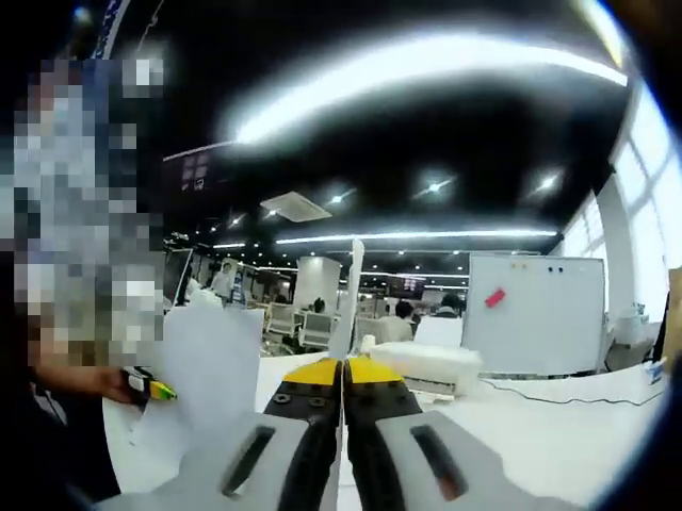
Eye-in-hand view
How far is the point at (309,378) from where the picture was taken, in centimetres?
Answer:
roughly 8.7 centimetres
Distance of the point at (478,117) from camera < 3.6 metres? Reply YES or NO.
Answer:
YES
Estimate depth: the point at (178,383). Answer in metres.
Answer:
roughly 0.241 metres
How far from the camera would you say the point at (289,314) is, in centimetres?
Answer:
roughly 379.2 centimetres
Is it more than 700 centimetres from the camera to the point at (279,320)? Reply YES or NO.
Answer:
NO
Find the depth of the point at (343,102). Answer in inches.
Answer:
roughly 73.1 inches
